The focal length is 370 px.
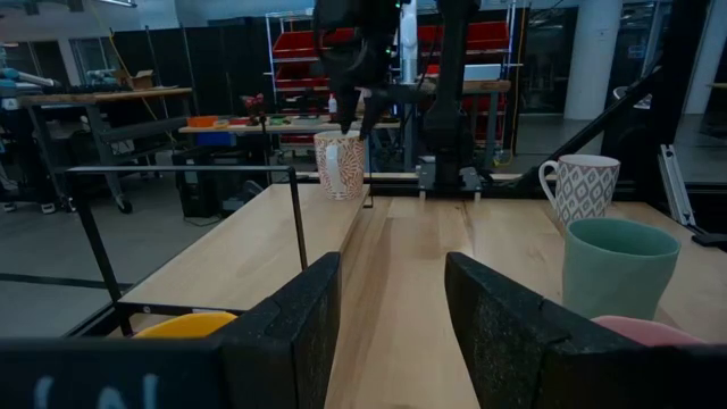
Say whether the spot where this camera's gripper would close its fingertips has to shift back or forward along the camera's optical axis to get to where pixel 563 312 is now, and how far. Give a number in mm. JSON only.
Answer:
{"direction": "back", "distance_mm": 40}

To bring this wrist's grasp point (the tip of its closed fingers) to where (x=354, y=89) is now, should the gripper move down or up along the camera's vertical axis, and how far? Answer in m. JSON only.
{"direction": "up", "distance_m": 0.198}

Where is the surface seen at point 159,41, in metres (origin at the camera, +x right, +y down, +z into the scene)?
(-2.282, -1.844, 4.018)

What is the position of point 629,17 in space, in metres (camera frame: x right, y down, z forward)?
(2.961, -2.148, 4.089)

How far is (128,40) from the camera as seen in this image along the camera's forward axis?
13.351 ft

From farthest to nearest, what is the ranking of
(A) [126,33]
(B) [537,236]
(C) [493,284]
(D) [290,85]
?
(A) [126,33] > (D) [290,85] > (B) [537,236] > (C) [493,284]

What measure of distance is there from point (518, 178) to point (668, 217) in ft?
0.85

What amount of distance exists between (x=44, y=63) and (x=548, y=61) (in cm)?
581.6

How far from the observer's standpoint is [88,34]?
413.5cm

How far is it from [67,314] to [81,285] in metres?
0.32

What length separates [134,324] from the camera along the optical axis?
374mm

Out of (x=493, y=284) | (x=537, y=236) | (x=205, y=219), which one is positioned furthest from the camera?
(x=205, y=219)

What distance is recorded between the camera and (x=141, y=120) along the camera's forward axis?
3824mm

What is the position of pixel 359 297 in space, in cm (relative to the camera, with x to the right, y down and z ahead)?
(-0.8, 10.4, 43.4)

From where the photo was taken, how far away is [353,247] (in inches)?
21.84

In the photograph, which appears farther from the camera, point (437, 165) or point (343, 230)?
point (437, 165)

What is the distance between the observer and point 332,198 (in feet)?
2.07

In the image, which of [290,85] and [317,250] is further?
[290,85]

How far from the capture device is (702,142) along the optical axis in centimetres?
421.2

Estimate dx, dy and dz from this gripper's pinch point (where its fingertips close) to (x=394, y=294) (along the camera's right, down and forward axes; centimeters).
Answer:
(2.3, 8.3, 32.5)

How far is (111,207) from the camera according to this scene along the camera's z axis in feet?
12.02

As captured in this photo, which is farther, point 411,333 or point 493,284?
point 411,333

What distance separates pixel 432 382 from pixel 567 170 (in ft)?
1.31

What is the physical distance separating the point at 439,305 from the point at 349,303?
101 mm

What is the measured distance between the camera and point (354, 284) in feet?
1.50

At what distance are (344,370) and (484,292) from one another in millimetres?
282

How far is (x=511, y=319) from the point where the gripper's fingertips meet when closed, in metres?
0.04
